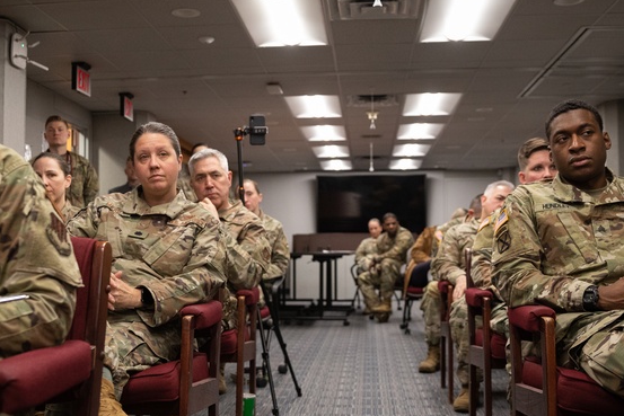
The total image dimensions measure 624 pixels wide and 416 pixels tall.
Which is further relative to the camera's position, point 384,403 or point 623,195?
point 384,403

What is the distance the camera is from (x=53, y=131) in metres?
5.36

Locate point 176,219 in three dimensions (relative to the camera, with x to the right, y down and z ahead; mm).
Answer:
(-528, 45, 2562)

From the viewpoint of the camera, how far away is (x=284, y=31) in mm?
6133

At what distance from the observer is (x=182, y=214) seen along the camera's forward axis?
101 inches

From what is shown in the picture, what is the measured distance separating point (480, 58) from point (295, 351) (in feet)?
11.6

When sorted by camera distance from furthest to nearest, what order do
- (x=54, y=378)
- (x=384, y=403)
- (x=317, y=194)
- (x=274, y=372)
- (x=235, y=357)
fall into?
(x=317, y=194) → (x=274, y=372) → (x=384, y=403) → (x=235, y=357) → (x=54, y=378)

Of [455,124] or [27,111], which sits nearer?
[27,111]

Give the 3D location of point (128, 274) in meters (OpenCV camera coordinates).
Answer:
(-0.69, 0.25, 2.45)

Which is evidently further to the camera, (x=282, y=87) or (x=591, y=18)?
(x=282, y=87)

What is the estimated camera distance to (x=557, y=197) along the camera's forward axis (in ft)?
7.57

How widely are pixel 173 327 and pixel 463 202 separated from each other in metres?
14.5

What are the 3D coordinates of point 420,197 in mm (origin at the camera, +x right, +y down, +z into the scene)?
(2559, -229, 15836)

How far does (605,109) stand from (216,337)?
8141 millimetres

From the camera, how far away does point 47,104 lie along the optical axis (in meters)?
7.96

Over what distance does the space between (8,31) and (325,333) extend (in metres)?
4.26

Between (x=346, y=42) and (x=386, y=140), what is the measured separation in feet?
18.2

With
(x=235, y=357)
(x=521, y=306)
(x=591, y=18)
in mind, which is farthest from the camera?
(x=591, y=18)

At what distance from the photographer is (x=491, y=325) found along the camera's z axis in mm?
2659

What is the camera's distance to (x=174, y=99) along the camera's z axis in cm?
856

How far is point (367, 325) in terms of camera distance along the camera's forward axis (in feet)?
26.5

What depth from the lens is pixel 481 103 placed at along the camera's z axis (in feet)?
29.3

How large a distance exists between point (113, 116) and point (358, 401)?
21.9 ft
